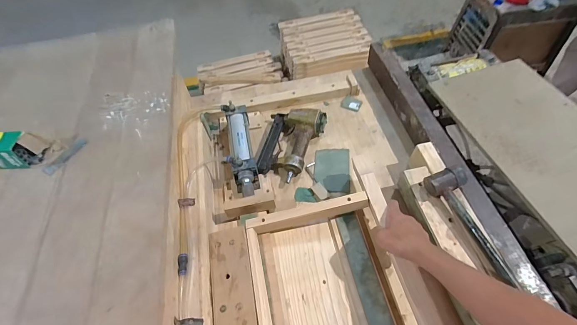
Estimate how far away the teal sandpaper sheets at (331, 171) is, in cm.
76.4
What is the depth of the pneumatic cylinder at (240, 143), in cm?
77.1
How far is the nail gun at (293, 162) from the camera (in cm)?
80.3
